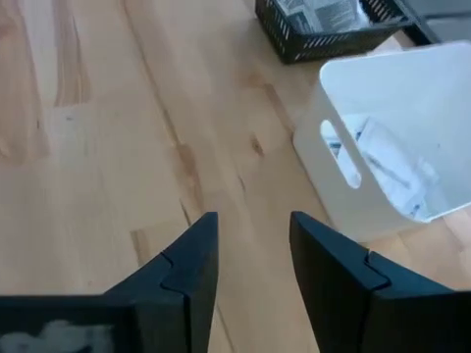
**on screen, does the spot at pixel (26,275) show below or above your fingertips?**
Below

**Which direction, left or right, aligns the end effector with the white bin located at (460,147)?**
Right

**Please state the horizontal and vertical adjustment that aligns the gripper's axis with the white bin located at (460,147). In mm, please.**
226 mm to the right, 32 mm down

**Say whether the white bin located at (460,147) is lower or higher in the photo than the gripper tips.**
Higher

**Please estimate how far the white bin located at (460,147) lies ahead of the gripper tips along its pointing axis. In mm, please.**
222 mm

